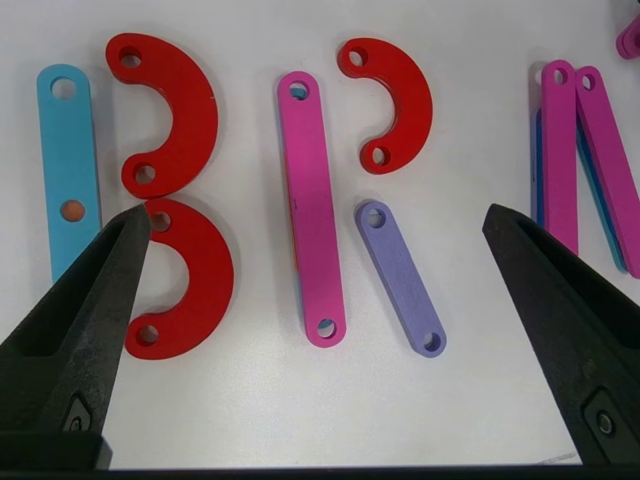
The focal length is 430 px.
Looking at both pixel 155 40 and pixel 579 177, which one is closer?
pixel 155 40

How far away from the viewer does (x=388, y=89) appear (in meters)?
0.226

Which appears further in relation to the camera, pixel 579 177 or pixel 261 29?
pixel 579 177

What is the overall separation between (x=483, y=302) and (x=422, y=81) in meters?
0.124

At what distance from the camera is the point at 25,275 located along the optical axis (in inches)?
6.91

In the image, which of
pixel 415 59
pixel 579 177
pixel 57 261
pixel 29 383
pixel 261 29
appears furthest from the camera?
pixel 579 177

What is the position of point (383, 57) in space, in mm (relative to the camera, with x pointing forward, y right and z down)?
(219, 32, -93)

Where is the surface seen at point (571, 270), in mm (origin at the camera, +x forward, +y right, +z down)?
(97, 54, 7)

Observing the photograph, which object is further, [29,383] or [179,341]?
[179,341]

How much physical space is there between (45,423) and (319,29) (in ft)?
0.683

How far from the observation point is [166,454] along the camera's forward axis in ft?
0.635

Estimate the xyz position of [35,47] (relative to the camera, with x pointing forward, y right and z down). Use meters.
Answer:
(0.176, -0.124, -0.084)

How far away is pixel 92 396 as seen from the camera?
0.259 ft

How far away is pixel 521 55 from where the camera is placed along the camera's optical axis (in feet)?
0.835

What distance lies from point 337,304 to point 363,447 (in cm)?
7.8

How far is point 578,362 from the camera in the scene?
8.7cm

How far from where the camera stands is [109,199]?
0.186 m

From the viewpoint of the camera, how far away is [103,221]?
0.184m

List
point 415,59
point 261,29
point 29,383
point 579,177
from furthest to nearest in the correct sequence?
point 579,177 → point 415,59 → point 261,29 → point 29,383

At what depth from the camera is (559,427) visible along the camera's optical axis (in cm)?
26.1

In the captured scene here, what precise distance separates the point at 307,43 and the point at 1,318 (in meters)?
0.189

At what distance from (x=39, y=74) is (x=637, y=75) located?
1.101 feet

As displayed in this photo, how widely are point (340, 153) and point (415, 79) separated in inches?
2.16
